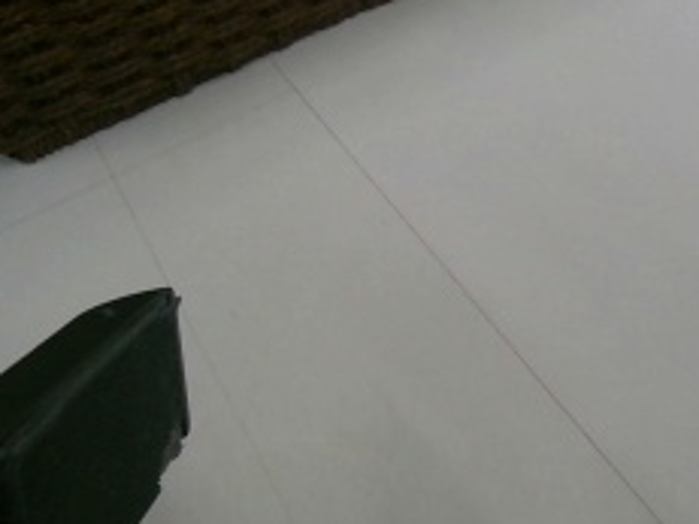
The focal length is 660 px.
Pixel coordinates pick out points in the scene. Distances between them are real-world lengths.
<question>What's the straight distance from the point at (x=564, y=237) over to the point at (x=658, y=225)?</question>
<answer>3.7 centimetres</answer>
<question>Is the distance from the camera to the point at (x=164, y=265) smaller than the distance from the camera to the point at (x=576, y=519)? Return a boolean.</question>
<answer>false</answer>
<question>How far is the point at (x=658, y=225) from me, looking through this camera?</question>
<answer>24.4 centimetres</answer>
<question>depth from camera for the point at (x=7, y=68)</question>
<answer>28.8 centimetres</answer>
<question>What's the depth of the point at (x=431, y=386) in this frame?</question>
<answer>22.3 centimetres</answer>
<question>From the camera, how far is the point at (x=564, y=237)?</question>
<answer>24.8 centimetres</answer>
